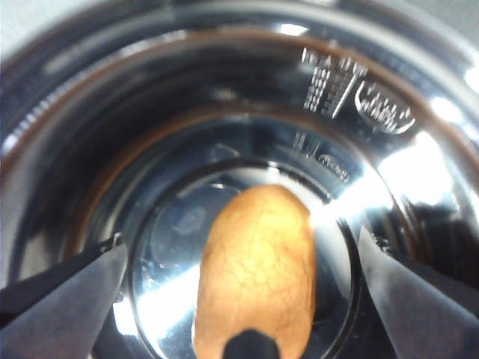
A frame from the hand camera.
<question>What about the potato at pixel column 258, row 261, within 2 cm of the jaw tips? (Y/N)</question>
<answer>Y</answer>
